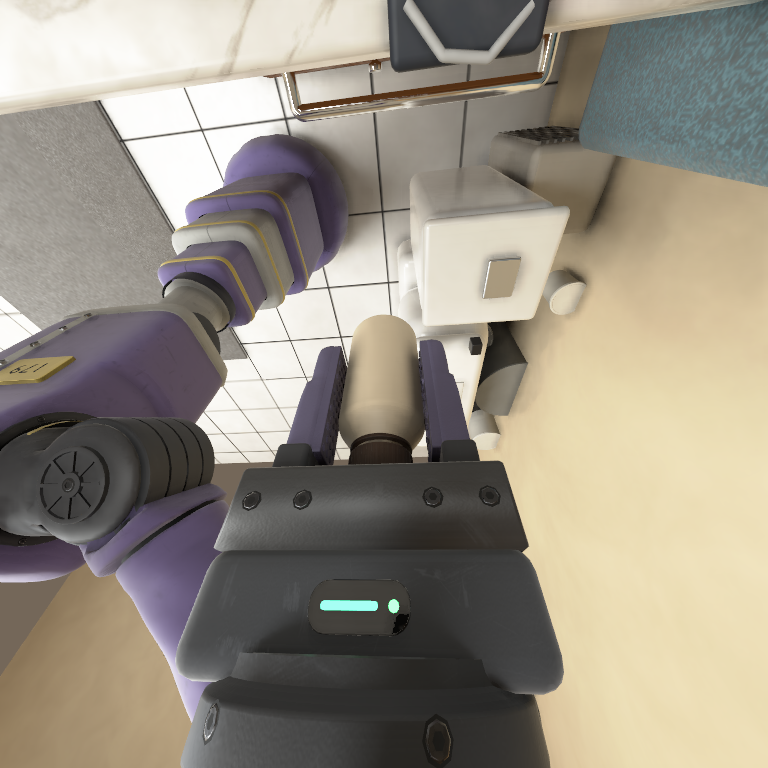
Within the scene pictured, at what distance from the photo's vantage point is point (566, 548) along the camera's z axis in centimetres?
93.4

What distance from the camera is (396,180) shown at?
102.6 centimetres

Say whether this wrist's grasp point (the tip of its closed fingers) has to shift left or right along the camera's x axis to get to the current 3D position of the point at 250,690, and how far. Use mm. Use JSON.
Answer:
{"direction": "left", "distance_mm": 19}

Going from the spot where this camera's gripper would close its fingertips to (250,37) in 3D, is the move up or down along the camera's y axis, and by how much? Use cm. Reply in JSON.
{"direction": "up", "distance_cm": 30.0}

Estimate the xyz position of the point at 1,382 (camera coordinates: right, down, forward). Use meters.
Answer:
(-0.365, -0.001, 0.257)

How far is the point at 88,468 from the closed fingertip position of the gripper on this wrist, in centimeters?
22.8

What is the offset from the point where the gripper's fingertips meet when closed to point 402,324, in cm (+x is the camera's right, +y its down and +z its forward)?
(1.0, -1.7, 0.7)

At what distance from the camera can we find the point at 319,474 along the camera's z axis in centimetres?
7.0

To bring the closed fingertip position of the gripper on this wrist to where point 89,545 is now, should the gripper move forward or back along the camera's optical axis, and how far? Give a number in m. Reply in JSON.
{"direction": "forward", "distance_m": 0.066}

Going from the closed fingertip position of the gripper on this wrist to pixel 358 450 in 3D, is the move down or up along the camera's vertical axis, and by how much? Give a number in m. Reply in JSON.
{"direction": "down", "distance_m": 0.037}

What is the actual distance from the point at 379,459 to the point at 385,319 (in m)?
0.074

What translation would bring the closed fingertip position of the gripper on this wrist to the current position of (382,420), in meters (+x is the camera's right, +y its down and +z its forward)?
(0.001, 0.026, -0.033)

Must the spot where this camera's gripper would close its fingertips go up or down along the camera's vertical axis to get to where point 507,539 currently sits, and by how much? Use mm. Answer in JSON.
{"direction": "down", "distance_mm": 46}

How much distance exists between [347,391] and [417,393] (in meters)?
0.029

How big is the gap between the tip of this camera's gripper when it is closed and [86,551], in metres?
0.261

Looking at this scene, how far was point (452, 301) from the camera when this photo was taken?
22.52 inches

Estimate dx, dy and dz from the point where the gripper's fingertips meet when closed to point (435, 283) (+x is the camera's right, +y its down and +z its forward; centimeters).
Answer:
(10.5, -19.0, 41.5)

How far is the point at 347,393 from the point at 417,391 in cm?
2.9

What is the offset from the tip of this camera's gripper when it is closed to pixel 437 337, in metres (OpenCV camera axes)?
(0.171, -0.135, 0.728)

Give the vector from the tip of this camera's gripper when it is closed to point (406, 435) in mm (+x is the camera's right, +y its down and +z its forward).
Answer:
(9, 32, -30)
